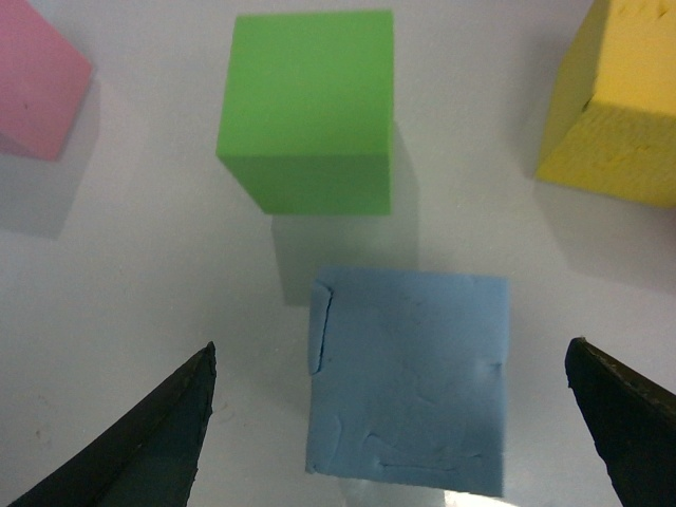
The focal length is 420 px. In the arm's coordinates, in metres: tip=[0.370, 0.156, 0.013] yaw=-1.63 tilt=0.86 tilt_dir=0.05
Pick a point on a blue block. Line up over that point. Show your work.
Blue block: at (407, 351)
Going straight down, the gripper lands at: (374, 360)
Error right in the image: about 0.010 m
Error up in the image: about 0.003 m
Image right, in the arm's axes = (cos(yaw), sin(yaw)) = (cos(-1.63), sin(-1.63)) = (-0.059, -0.998)
Image up, in the arm's axes = (-sin(yaw), cos(yaw)) = (0.998, -0.059)
Move = error right * image right + error up * image up = 0.010 * (-0.059, -0.998) + 0.003 * (0.998, -0.059) = (0.002, -0.010) m
Goal = tip + move = (0.370, 0.156) + (0.002, -0.010) = (0.372, 0.146) m
Distance to move = sqrt(0.002^2 + (-0.010)^2) = 0.010 m
Lined up before moving (within 0.02 m)? 0.010 < 0.02, so yes
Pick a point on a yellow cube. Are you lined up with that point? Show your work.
Yellow cube: at (608, 142)
Going straight down, the gripper lands at: (374, 360)
Error right in the image: about 0.088 m
Error up in the image: about 0.082 m
Image right, in the arm's axes = (cos(yaw), sin(yaw)) = (cos(-1.63), sin(-1.63)) = (-0.059, -0.998)
Image up, in the arm's axes = (-sin(yaw), cos(yaw)) = (0.998, -0.059)
Move = error right * image right + error up * image up = 0.088 * (-0.059, -0.998) + 0.082 * (0.998, -0.059) = (0.077, -0.093) m
Goal = tip + move = (0.370, 0.156) + (0.077, -0.093) = (0.447, 0.063) m
Distance to move = sqrt(0.077^2 + (-0.093)^2) = 0.121 m
Lined up (within 0.02 m)? 0.121 >= 0.02, so no
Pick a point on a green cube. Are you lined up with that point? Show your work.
Green cube: at (306, 132)
Going straight down, the gripper lands at: (374, 360)
Error right in the image: about -0.023 m
Error up in the image: about 0.080 m
Image right, in the arm's axes = (cos(yaw), sin(yaw)) = (cos(-1.63), sin(-1.63)) = (-0.059, -0.998)
Image up, in the arm's axes = (-sin(yaw), cos(yaw)) = (0.998, -0.059)
Move = error right * image right + error up * image up = -0.023 * (-0.059, -0.998) + 0.080 * (0.998, -0.059) = (0.081, 0.018) m
Goal = tip + move = (0.370, 0.156) + (0.081, 0.018) = (0.451, 0.174) m
Distance to move = sqrt(0.081^2 + 0.018^2) = 0.083 m
Lined up (within 0.02 m)? 0.083 >= 0.02, so no
